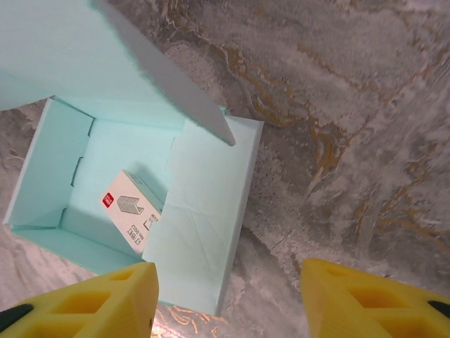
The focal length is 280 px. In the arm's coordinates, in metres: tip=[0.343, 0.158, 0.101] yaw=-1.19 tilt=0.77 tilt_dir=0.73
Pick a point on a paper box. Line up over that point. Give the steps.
Paper box: pixel (124, 109)
Spot straight below the gripper: (272, 259)
Error right in the picture ≈ -0.091 m
Error up in the picture ≈ 0.101 m
Picture right, in the arm's axes = (cos(yaw), sin(yaw)) = (cos(-1.19), sin(-1.19)) = (0.372, -0.928)
Picture up, in the arm's axes = (-sin(yaw), cos(yaw)) = (0.928, 0.372)
Move = error right × picture right + error up × picture up = -0.091 × (0.372, -0.928) + 0.101 × (0.928, 0.372) = (0.060, 0.122) m
Target = tip + move = (0.343, 0.158) + (0.060, 0.122) = (0.403, 0.280) m
Distance to move = √(0.060² + 0.122²) = 0.136 m
Lined up before moving (within 0.02 m)? 0.136 ≥ 0.02, so no
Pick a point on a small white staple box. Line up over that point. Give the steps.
Small white staple box: pixel (125, 202)
Spot straight below the gripper: (272, 259)
Error right in the picture ≈ -0.097 m
Error up in the picture ≈ 0.039 m
Picture right, in the arm's axes = (cos(yaw), sin(yaw)) = (cos(-1.19), sin(-1.19)) = (0.372, -0.928)
Picture up, in the arm's axes = (-sin(yaw), cos(yaw)) = (0.928, 0.372)
Move = error right × picture right + error up × picture up = -0.097 × (0.372, -0.928) + 0.039 × (0.928, 0.372) = (0.000, 0.105) m
Target = tip + move = (0.343, 0.158) + (0.000, 0.105) = (0.343, 0.263) m
Distance to move = √(0.000² + 0.105²) = 0.105 m
Lined up before moving (within 0.02 m)? 0.105 ≥ 0.02, so no
